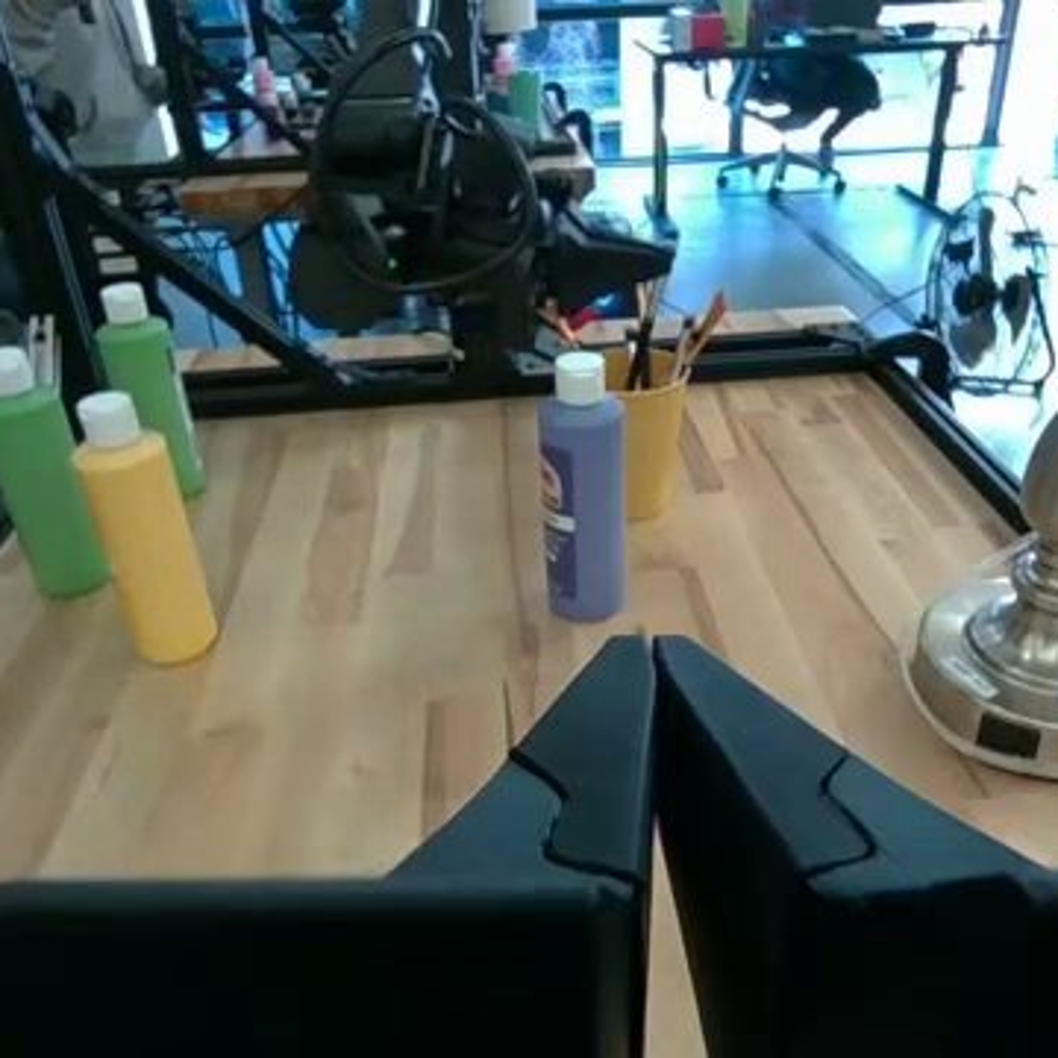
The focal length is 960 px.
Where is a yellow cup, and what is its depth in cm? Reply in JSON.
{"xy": [656, 407], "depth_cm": 64.1}
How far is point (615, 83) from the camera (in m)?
4.195
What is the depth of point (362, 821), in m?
0.463
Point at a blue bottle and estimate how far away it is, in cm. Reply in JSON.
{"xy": [577, 415], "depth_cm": 52.8}
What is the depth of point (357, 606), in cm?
61.4
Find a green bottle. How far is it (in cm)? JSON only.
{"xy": [24, 427], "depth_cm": 57.0}
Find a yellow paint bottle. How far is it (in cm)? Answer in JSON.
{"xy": [121, 459], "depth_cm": 50.2}
